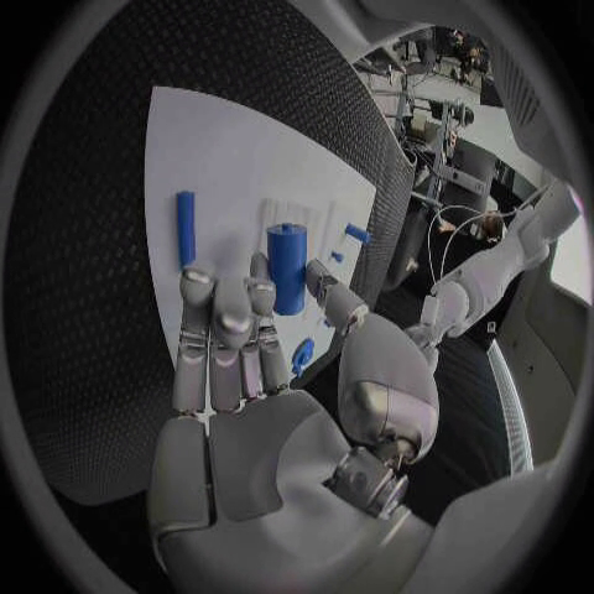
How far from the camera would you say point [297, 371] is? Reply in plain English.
356 millimeters, roughly.
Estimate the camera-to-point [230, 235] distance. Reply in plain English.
Maybe 149 millimeters.
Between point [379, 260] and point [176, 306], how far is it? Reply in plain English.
I get 568 millimeters.
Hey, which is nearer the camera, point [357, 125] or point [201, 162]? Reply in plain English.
Point [201, 162] is nearer.
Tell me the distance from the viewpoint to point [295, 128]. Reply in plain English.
Somewhere near 144 millimeters.
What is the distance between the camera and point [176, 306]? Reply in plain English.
Looks like 135 millimeters.
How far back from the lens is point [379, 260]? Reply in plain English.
Approximately 520 millimeters.
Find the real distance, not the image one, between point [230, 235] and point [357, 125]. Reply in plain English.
About 240 millimeters.
